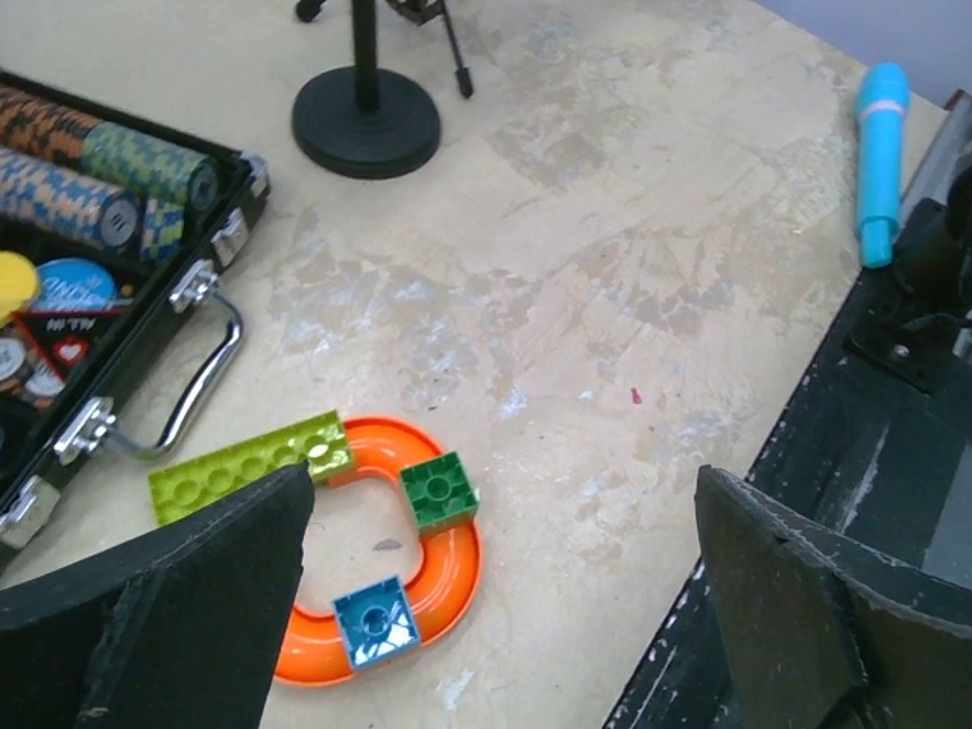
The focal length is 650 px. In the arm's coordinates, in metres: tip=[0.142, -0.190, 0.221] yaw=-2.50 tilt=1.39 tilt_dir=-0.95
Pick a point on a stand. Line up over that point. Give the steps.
Stand: pixel (365, 114)
Spot straight below the gripper: (451, 635)
Gap right in the picture ~ -0.090 m
Gap up in the picture ~ 0.352 m
Picture right, in the arm's axes = (cos(yaw), sin(yaw)) = (cos(-2.50), sin(-2.50)) = (-0.801, -0.598)
Picture up, in the arm's axes = (-sin(yaw), cos(yaw)) = (0.598, -0.801)
Move = gap right * picture right + gap up * picture up = -0.090 * (-0.801, -0.598) + 0.352 * (0.598, -0.801) = (0.283, -0.228) m
Target = tip + move = (0.142, -0.190) + (0.283, -0.228) = (0.425, -0.418) m
Distance to move = sqrt(0.283**2 + (-0.228)**2) = 0.363 m
Lined up to begin with (within 0.02 m)? 0.363 >= 0.02, so no
